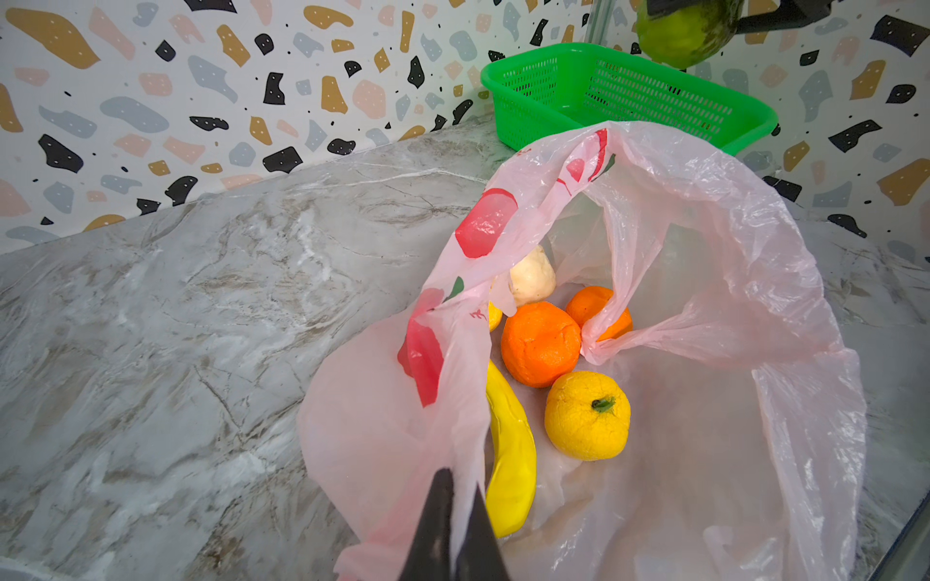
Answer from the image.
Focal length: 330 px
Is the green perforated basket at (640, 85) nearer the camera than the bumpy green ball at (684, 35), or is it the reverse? Of the green perforated basket at (640, 85) and the bumpy green ball at (684, 35), the shallower in depth is the bumpy green ball.
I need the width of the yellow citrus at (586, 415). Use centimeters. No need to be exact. Measured across, the yellow citrus at (586, 415) comes to 6 cm.
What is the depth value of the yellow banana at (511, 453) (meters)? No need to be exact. The distance from the camera to the yellow banana at (511, 453) is 0.24 m.
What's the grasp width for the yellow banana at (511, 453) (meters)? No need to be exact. From the image, the width of the yellow banana at (511, 453) is estimated at 0.03 m.
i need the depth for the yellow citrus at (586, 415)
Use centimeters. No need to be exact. In camera coordinates, the yellow citrus at (586, 415) has a depth of 24 cm.
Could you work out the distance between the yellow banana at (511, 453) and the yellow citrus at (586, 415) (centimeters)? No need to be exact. The 3D distance between the yellow banana at (511, 453) and the yellow citrus at (586, 415) comes to 6 cm.
